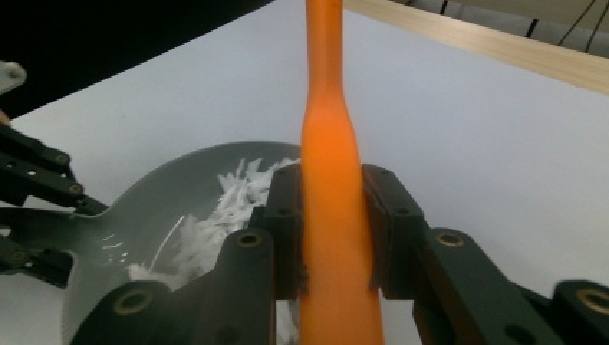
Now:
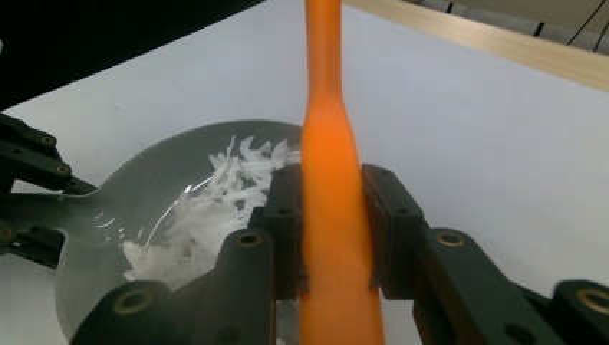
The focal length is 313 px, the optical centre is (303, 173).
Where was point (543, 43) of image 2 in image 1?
[537, 45]
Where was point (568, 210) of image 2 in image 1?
[565, 210]
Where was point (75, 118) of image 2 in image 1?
[81, 127]
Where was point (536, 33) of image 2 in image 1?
[529, 32]
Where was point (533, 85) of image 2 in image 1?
[529, 87]
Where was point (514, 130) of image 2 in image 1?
[512, 132]
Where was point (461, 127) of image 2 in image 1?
[461, 130]
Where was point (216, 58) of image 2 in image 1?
[218, 64]
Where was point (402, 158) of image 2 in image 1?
[405, 162]
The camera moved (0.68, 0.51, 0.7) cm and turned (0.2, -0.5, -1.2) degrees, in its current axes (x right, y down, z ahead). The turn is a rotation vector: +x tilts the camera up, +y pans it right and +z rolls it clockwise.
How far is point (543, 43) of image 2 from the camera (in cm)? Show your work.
In image 1: (537, 45)
Lens distortion: small
Corrected for the turn = (537, 45) rotated by (-0.2, 0.5, 1.2) degrees = (544, 50)
Disparity in y = 50 - 43 = 7 px, too small to triangulate
Depth: about 34.8 cm
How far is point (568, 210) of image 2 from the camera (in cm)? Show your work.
In image 1: (565, 210)
Lens distortion: small
Corrected for the turn = (565, 210) rotated by (-0.2, 0.5, 1.2) degrees = (569, 217)
Disparity in y = 217 - 210 = 7 px, too small to triangulate
Depth: about 19.0 cm
